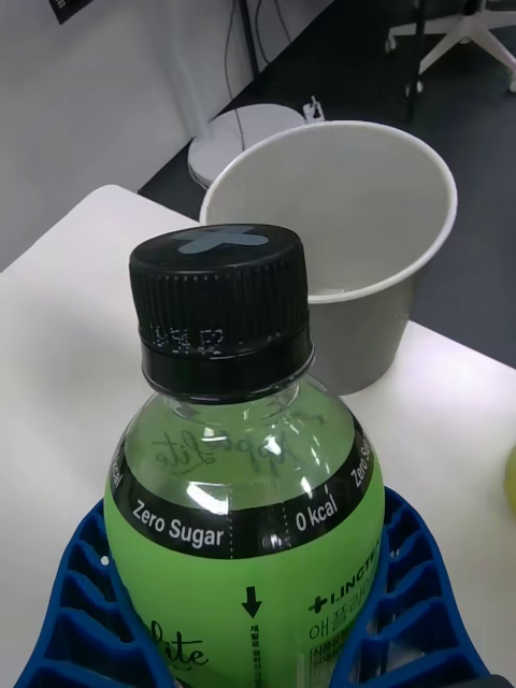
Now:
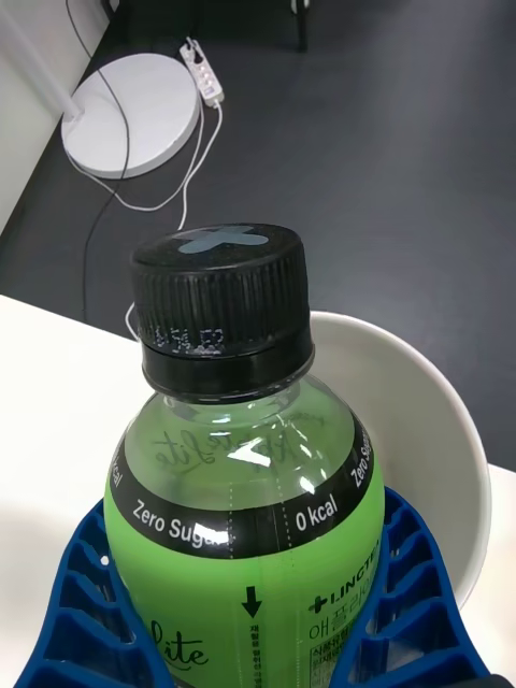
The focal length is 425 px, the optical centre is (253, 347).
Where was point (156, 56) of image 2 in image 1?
[282, 107]
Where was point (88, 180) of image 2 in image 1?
[200, 188]
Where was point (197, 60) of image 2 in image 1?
[315, 116]
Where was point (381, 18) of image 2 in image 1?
[483, 111]
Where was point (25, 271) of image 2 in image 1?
hidden
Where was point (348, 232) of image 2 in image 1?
hidden
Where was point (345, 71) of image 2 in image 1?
[442, 144]
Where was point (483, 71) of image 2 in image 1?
out of view
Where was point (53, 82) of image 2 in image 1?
[196, 107]
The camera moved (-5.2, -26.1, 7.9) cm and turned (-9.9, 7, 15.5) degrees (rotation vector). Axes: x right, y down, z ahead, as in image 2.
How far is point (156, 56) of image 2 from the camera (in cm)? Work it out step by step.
Match in image 1: (282, 107)
Lens distortion: too large to triangulate
Depth by eye ~ 167.2 cm
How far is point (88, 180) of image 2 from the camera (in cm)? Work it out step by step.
Match in image 1: (200, 188)
Lens distortion: small
With the camera's turn undone = (200, 188) rotated by (9.9, -7, -15.5) degrees = (83, 122)
Shift in y = 122 - 180 = -58 px
Pixels from centre = 122 - 347 = -225 px
Depth = (focal length * move down - pixels from centre * move ahead) / shift = (425 * (-26.1) - (-225) * 7.9) / (-58) = (-11092.5 - (-1777.5)) / (-58) = -9315 / (-58) = 160.6 cm
